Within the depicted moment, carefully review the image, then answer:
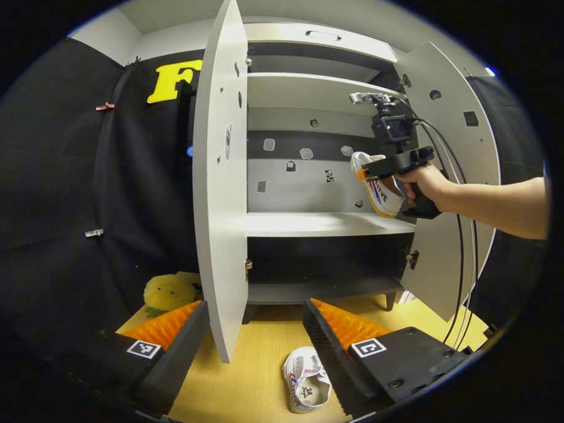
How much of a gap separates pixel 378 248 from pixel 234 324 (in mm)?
594

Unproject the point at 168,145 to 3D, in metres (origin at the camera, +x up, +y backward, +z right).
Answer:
(0.326, -0.692, -0.475)

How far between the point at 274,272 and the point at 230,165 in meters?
0.457

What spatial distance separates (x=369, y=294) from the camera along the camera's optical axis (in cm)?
46.4

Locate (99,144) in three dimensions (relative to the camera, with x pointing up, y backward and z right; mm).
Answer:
(365, -554, -828)

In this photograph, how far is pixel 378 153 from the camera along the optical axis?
0.665m

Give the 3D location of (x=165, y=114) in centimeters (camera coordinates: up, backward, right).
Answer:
(50.6, -66.0, -50.3)

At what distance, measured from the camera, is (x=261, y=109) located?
0.629 meters

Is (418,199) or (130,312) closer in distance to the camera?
(418,199)

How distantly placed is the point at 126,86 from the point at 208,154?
1.080 metres

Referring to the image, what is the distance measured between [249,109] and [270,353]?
2.880 feet

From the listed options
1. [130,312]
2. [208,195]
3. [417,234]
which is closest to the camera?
[208,195]

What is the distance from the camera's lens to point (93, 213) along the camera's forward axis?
0.570 metres

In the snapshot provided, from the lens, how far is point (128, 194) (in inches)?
26.82

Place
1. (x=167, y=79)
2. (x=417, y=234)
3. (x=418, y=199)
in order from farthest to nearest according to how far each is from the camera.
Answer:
(x=167, y=79) > (x=417, y=234) > (x=418, y=199)

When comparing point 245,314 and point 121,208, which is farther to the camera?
point 121,208

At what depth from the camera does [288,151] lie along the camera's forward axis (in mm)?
670

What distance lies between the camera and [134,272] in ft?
2.406

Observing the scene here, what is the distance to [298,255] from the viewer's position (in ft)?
2.367

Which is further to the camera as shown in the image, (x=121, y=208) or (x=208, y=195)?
(x=121, y=208)

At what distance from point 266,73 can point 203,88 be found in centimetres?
37.7

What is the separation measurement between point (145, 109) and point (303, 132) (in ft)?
2.438

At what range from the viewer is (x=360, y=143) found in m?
0.678
